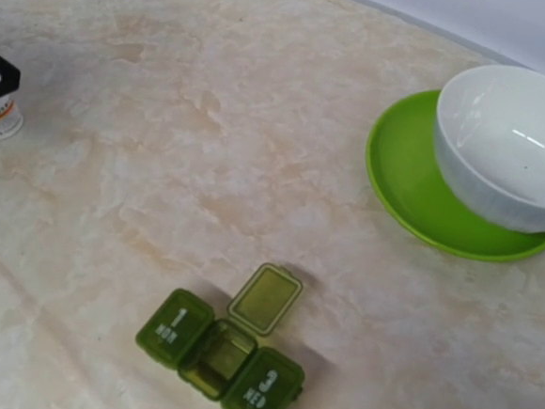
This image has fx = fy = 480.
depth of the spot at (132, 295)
28.9 cm

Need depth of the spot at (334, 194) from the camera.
32.8 cm

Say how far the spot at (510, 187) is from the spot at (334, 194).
12.3 cm

